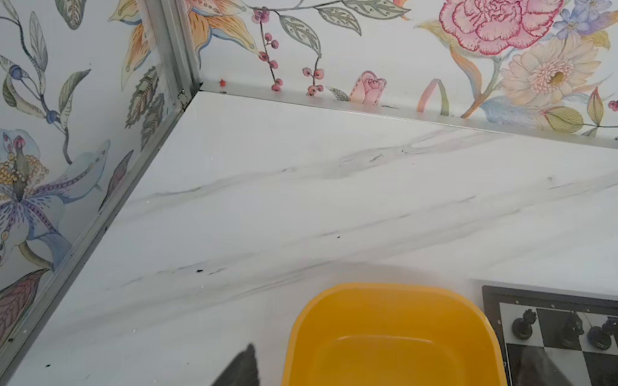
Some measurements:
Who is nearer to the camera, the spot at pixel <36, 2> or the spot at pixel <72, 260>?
The spot at pixel <36, 2>.
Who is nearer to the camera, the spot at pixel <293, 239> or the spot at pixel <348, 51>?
The spot at pixel <293, 239>.
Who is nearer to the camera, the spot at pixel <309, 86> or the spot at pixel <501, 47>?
The spot at pixel <501, 47>.
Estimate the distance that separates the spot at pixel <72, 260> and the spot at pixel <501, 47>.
585 mm.
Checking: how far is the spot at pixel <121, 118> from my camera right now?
572 mm.
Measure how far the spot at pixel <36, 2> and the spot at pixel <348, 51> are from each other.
346 mm.
